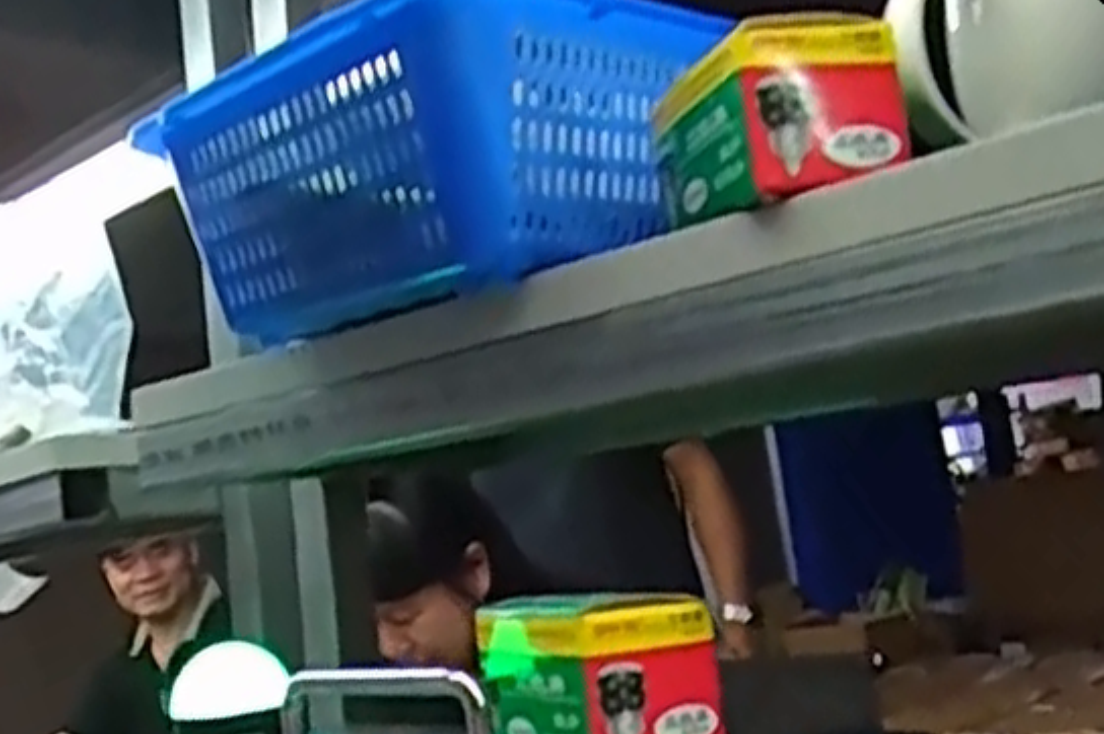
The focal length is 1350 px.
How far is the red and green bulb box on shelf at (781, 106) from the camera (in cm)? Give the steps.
Endpoints: (654, 142), (899, 76)
Physical size ≈ 8.1 cm
Size in the image = √((899 - 654)² + (142 - 76)²) = 254 px
Depth = focal length × physical size / size in the image = 1350 × 8.1 / 254 = 43.1 cm
